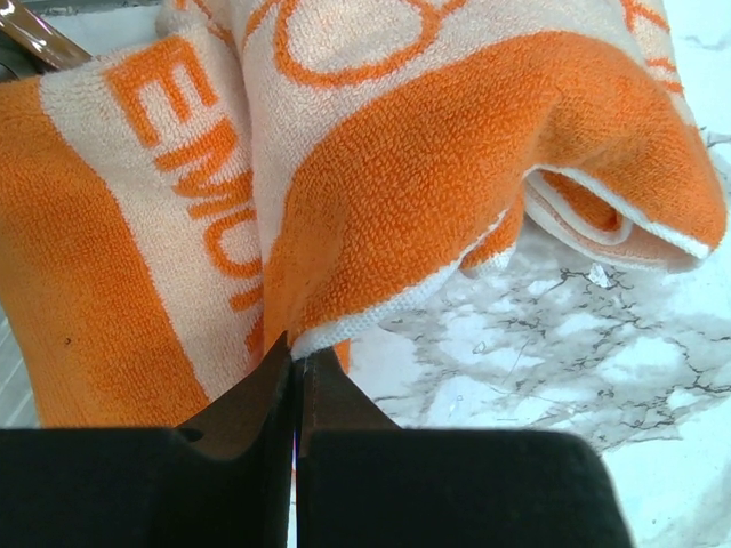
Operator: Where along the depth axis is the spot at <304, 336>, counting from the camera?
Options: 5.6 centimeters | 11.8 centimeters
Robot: 11.8 centimeters
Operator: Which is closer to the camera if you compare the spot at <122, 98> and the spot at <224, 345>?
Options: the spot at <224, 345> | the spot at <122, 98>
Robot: the spot at <122, 98>
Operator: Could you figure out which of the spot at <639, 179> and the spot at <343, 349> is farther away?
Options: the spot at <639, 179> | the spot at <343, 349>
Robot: the spot at <343, 349>
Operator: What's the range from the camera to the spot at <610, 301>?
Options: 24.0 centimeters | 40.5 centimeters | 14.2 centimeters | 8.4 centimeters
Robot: 24.0 centimeters
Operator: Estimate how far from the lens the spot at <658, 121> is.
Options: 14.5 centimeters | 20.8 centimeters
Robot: 14.5 centimeters
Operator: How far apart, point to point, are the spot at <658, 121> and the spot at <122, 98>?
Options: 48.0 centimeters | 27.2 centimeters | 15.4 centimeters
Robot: 15.4 centimeters
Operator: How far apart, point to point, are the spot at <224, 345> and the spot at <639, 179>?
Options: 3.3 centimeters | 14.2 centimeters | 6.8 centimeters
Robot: 14.2 centimeters
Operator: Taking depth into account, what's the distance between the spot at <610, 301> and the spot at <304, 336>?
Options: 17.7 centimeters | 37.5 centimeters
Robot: 17.7 centimeters
